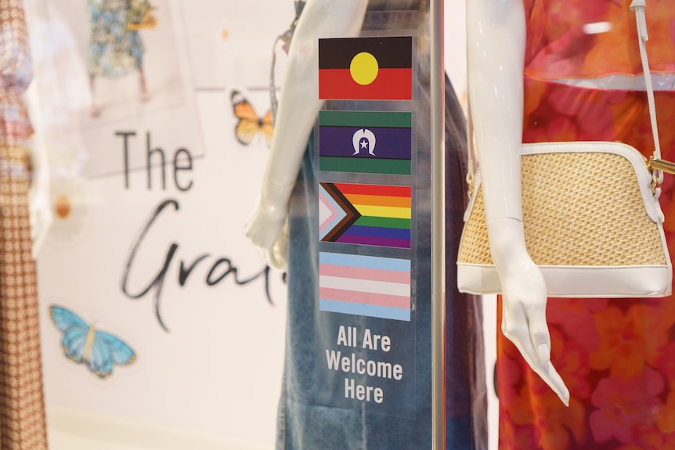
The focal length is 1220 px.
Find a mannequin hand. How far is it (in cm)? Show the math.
Location: (524, 302)
Edges: (500, 219), (563, 402)
Size in the image = sqrt((563 - 500)^2 + (402 - 219)^2) = 194 px
Physical size ≈ 18.0 cm
Depth = focal length * physical size / size in the image = 1220 * 18.0 / 194 = 113.2 cm
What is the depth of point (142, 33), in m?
1.684
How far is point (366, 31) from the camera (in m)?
1.243
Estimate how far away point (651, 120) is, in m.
1.171
